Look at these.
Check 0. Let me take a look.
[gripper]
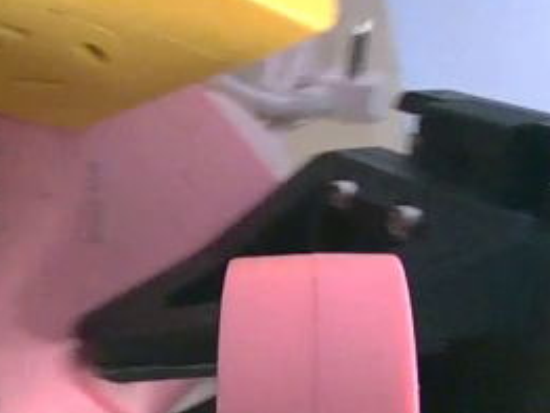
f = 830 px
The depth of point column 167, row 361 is 135 mm.
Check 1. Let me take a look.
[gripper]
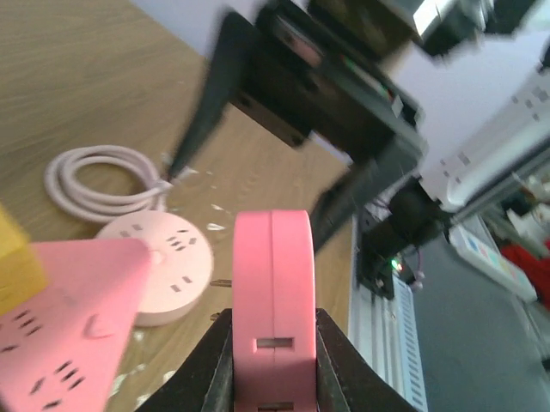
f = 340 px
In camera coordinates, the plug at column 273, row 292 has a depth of 76 mm.
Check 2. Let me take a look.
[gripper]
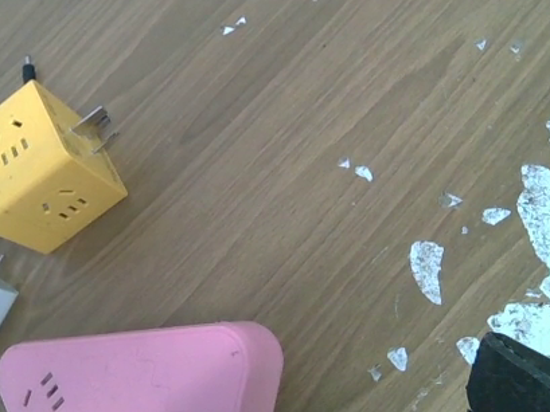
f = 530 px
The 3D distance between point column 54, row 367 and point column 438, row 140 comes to 201 mm.
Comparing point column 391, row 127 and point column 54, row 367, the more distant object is point column 391, row 127.
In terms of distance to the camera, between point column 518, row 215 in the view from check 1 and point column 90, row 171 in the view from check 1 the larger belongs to point column 518, row 215 in the view from check 1.
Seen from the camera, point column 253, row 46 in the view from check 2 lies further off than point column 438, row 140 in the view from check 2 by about 48 mm.
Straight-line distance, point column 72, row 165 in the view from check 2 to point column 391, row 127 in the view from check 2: 154 mm.
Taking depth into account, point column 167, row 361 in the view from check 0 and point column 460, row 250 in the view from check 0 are 53 mm apart.
